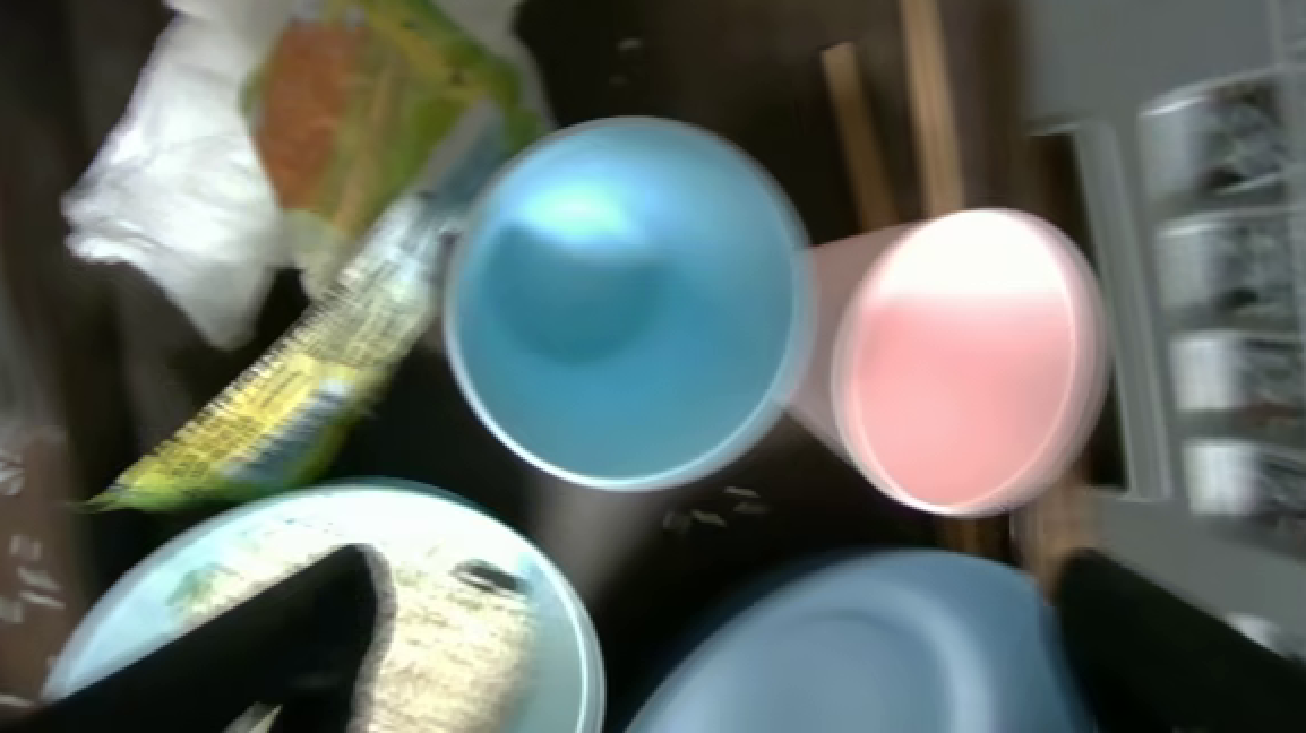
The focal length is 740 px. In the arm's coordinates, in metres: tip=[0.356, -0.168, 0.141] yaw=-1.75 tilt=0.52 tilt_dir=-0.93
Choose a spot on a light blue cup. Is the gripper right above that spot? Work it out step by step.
Light blue cup: at (630, 306)
Spot straight below the gripper: (609, 465)
Error right in the image ≈ 0.021 m
Error up in the image ≈ 0.030 m
Image right, in the arm's axes = (cos(yaw), sin(yaw)) = (cos(-1.75), sin(-1.75)) = (-0.178, -0.984)
Image up, in the arm's axes = (-sin(yaw), cos(yaw)) = (0.984, -0.178)
Move = error right × image right + error up × image up = 0.021 × (-0.178, -0.984) + 0.030 × (0.984, -0.178) = (0.026, -0.026) m
Goal = tip + move = (0.356, -0.168) + (0.026, -0.026) = (0.382, -0.194) m
Length of the move = √(0.026² + (-0.026)²) = 0.037 m
Lined up (within 0.02 m)? 0.037 ≥ 0.02, so no
